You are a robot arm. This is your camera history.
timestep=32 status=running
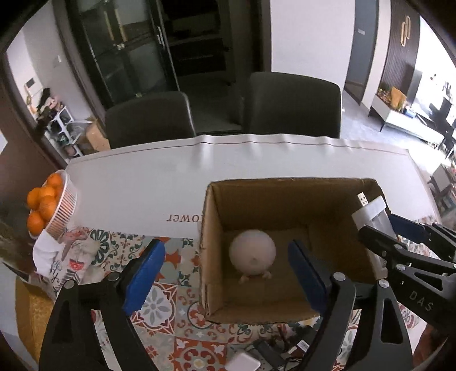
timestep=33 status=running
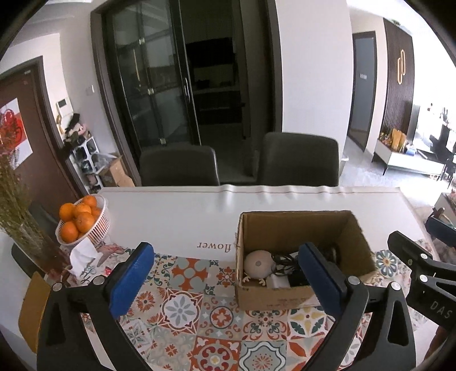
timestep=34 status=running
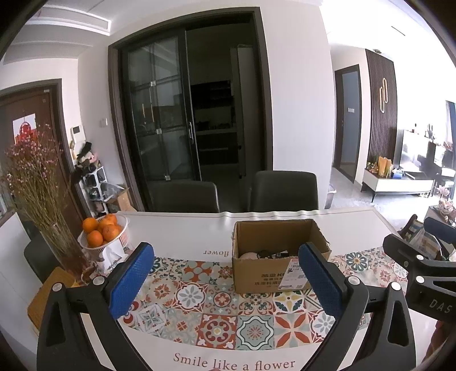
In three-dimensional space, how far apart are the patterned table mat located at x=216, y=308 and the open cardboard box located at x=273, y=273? approximately 183 mm
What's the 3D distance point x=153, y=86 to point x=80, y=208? approximately 1676 mm
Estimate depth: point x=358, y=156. approximately 2299 mm
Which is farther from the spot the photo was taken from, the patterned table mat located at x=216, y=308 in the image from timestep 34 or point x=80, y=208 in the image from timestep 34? point x=80, y=208 in the image from timestep 34
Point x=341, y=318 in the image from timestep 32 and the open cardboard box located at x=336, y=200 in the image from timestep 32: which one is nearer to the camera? point x=341, y=318 in the image from timestep 32
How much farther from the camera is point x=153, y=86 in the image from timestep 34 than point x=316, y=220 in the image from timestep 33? 1080 mm
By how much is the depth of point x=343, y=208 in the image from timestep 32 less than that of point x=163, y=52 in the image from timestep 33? 788 mm
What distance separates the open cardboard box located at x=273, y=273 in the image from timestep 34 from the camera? approximately 379 mm
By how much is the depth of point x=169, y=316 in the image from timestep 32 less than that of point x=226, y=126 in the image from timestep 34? 3013 mm
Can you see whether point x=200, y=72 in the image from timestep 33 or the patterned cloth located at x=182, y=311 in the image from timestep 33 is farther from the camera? point x=200, y=72 in the image from timestep 33
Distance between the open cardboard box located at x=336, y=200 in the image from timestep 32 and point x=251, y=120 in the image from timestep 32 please approximately 474 mm
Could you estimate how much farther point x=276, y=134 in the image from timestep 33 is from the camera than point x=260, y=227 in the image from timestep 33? approximately 373 mm
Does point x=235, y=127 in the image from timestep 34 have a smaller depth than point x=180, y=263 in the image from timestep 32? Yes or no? no
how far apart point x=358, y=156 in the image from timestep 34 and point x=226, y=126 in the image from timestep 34 approximately 2522 mm
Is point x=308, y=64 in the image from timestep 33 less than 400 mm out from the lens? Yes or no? no
